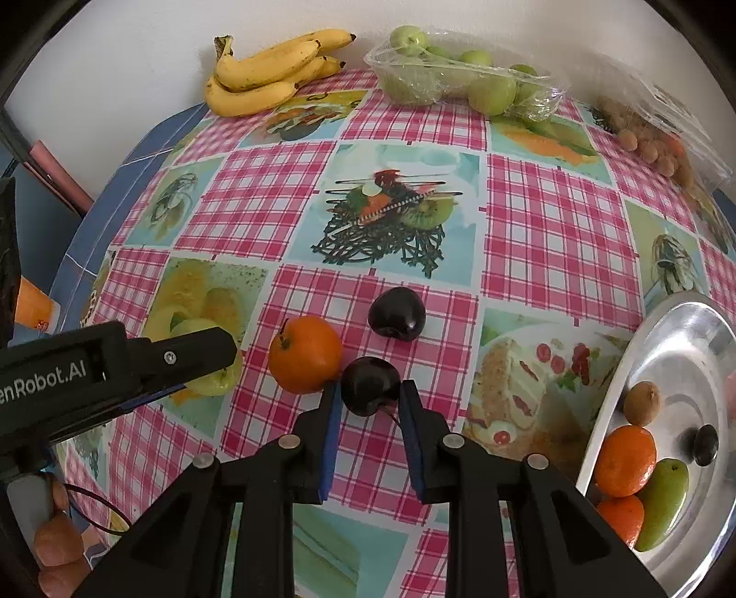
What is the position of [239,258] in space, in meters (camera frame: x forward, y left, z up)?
(0.179, 0.088, 0.040)

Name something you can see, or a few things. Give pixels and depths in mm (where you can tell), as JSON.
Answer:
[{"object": "orange", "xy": [305, 353], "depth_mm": 118}, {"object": "silver plate", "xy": [681, 350]}, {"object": "dark cherry", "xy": [370, 382], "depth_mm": 114}]

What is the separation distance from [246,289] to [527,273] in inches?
6.74

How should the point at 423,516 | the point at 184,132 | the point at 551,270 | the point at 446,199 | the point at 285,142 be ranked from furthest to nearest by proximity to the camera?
the point at 184,132, the point at 285,142, the point at 446,199, the point at 551,270, the point at 423,516

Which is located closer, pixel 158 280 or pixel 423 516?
pixel 423 516

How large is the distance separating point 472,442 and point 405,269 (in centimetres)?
10.2

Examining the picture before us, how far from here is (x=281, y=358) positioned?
0.119 meters

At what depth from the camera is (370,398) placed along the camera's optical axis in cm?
11.4

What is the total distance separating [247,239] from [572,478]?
0.251 meters

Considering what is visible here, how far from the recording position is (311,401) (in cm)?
13.9

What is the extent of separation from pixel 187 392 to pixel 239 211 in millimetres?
141

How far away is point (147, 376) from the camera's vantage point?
0.063 meters

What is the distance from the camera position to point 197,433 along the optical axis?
0.141 meters

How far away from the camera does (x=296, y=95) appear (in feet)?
0.877

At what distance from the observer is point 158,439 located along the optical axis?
0.143 m

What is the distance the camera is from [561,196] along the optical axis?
5.98 inches

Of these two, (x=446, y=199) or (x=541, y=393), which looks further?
(x=446, y=199)

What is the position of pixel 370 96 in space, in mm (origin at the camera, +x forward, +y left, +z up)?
(233, -4, 233)
